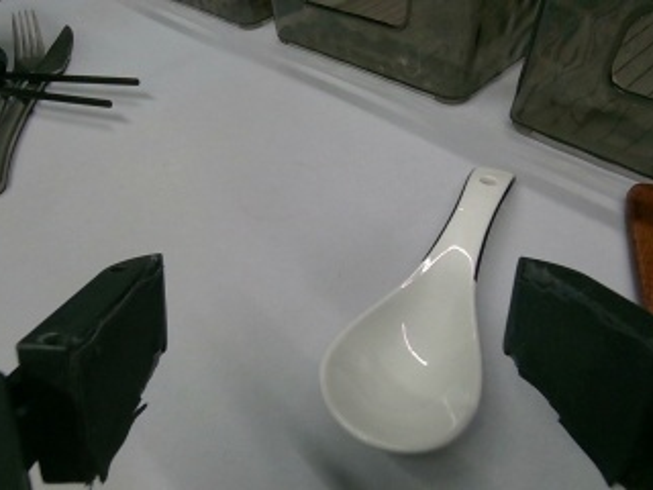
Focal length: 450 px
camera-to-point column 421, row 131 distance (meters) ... 0.223
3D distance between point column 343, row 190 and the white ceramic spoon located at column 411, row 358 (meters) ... 0.090
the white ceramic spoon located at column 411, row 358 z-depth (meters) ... 0.132
